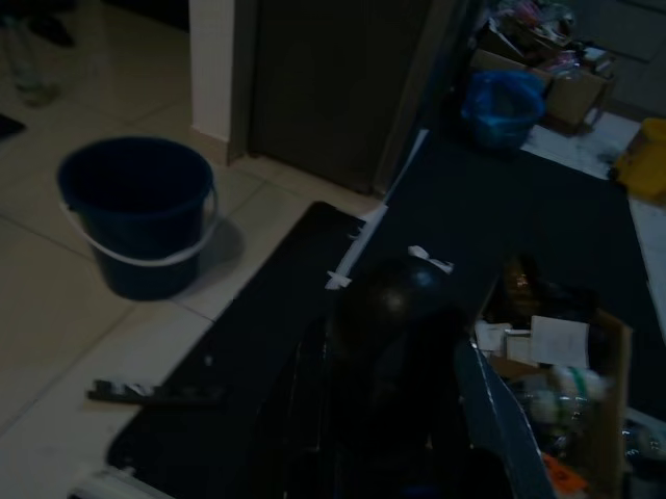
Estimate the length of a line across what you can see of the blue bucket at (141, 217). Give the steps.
True size ≈ 32.7 cm
Endpoints: (127, 137), (157, 299)
Size in the image = √((157 - 127)² + (299 - 137)²) = 165 px
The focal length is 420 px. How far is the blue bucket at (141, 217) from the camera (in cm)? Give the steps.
Distance from the camera = focal length · true size / size in the image = 420 · 32.7 / 165 = 83.2 cm
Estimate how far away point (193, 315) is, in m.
0.843
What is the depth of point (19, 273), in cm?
82.8
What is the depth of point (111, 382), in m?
0.712
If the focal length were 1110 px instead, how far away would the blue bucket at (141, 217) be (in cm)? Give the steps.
Distance from the camera = focal length · true size / size in the image = 1110 · 32.7 / 165 = 220.0 cm
